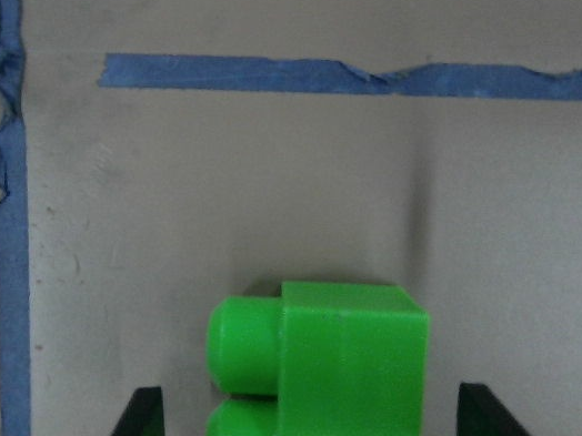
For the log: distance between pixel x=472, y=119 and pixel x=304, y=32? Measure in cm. ~5.7 cm
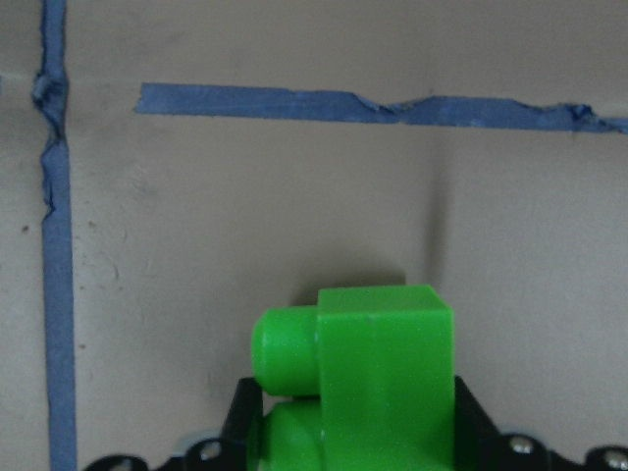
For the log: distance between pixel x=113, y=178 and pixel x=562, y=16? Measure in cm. ~16.1 cm
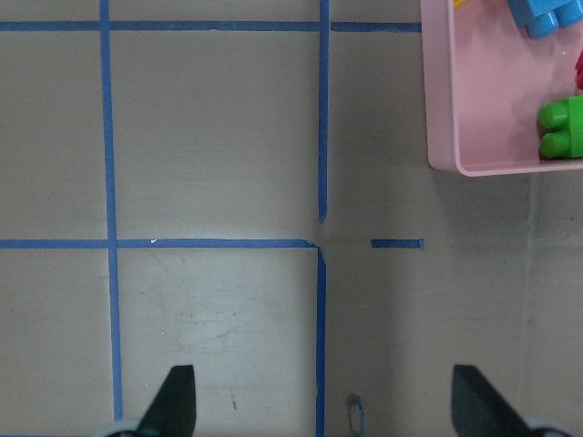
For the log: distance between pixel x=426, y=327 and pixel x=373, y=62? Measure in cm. ~30.8 cm
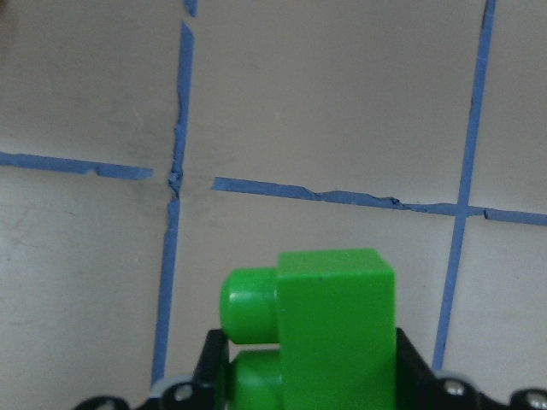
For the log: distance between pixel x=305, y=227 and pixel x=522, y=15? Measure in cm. ~25.0 cm
